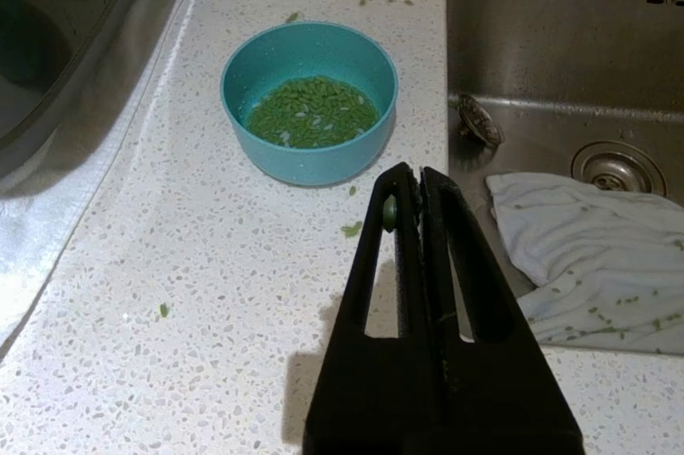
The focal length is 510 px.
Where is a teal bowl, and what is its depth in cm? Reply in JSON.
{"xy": [310, 48], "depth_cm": 34.2}
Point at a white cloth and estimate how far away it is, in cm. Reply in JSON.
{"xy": [665, 279], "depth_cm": 49.2}
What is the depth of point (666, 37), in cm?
52.7
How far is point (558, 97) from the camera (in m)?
0.597
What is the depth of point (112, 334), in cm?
27.3
